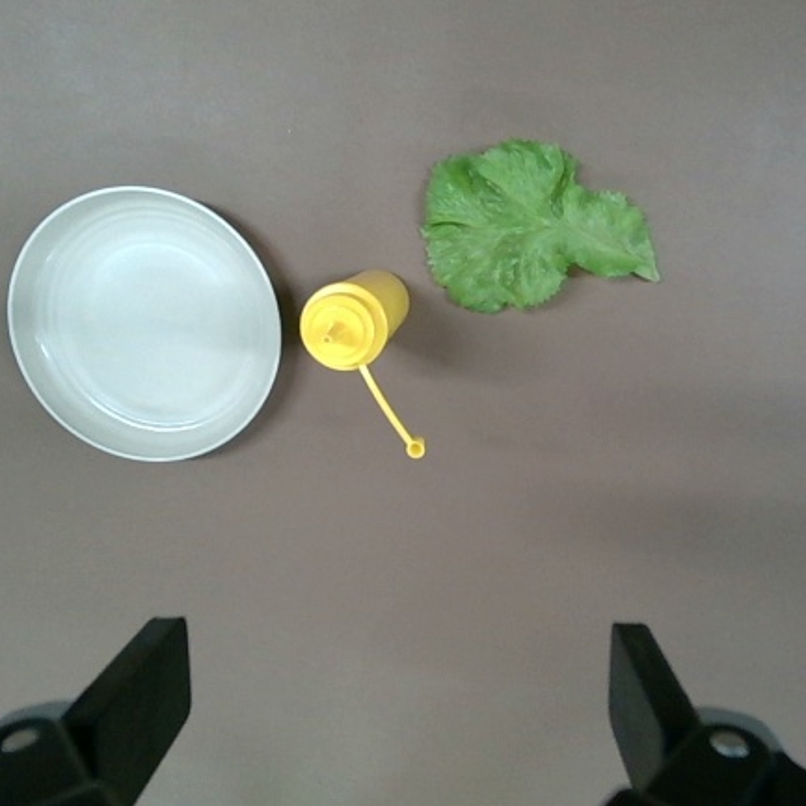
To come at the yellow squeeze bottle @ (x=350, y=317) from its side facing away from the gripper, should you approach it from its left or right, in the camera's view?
left
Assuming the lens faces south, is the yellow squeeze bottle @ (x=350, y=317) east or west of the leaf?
east
